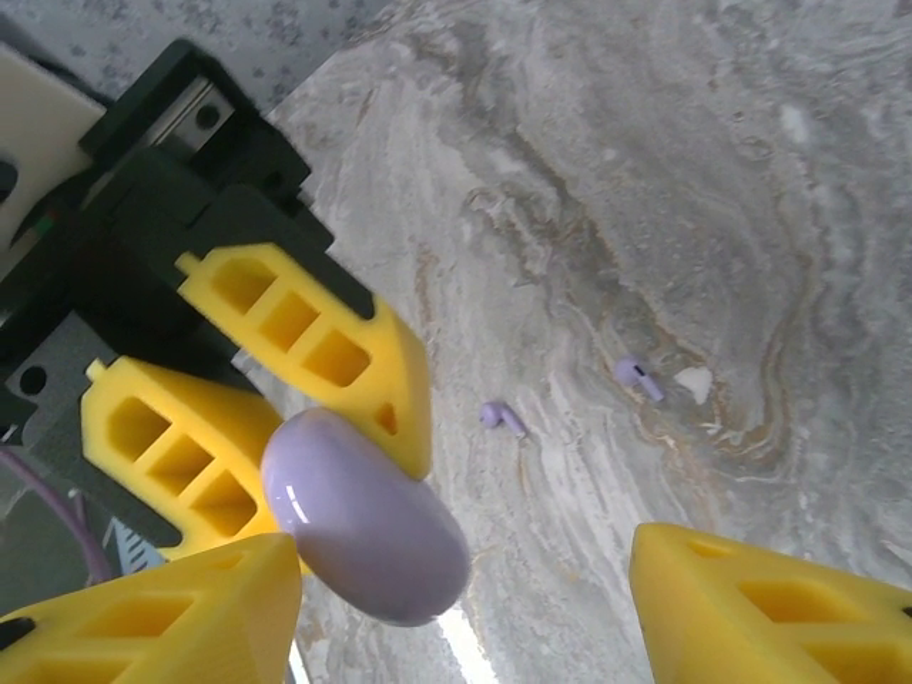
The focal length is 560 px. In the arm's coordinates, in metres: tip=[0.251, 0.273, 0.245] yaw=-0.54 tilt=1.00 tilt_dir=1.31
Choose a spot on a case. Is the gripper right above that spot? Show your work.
Case: pixel (364, 526)
Where the gripper would land: (641, 603)
Error right in the picture ~ -0.016 m
Error up in the picture ~ 0.005 m
Picture right, in the arm's axes = (cos(yaw), sin(yaw)) = (cos(-0.54), sin(-0.54)) = (0.858, -0.514)
Picture up, in the arm's axes = (-sin(yaw), cos(yaw)) = (0.514, 0.858)
Move = error right * picture right + error up * picture up = -0.016 * (0.858, -0.514) + 0.005 * (0.514, 0.858) = (-0.011, 0.013) m
Goal = tip + move = (0.251, 0.273) + (-0.011, 0.013) = (0.240, 0.286) m
Length of the move = sqrt((-0.011)**2 + 0.013**2) = 0.017 m
Lined up (within 0.02 m)? 0.017 < 0.02, so yes
